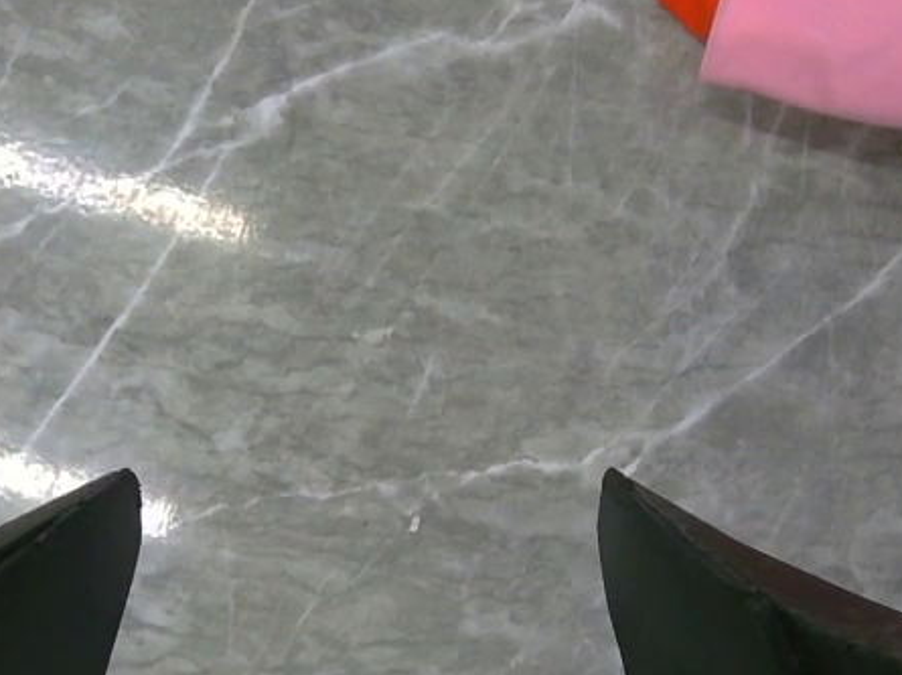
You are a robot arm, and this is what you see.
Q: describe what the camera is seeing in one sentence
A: A shiny grey marble-look surface with white veins, dark gripper fingers at the bottom corners, and a bit of pink and orange-red material at the top right.
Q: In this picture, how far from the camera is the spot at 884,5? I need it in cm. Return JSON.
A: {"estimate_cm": 27.4}
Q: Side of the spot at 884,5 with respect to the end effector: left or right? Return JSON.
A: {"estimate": "right"}
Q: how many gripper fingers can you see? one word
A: Two
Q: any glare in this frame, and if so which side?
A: Yes, bright glare on the left
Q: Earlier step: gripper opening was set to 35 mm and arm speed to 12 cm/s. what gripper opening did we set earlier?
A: The gripper opening was set to 35 mm.
